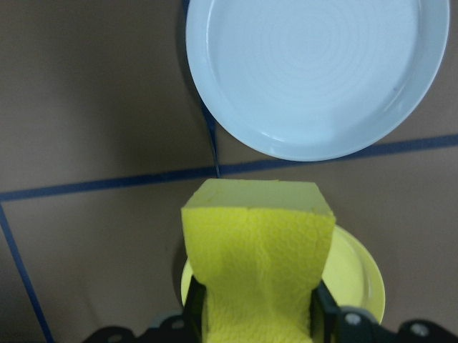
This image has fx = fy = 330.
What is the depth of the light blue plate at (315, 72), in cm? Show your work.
Real span ≈ 18.3 cm
Edge pixels: (195, 88), (429, 88)
Span in pixels = 429 - 195 = 234 px
Depth = focal length * real span / span in pixels = 330 * 18.3 / 234 = 25.8 cm
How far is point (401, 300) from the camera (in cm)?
31.6
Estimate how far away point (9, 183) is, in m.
0.341
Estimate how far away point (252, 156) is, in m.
0.296
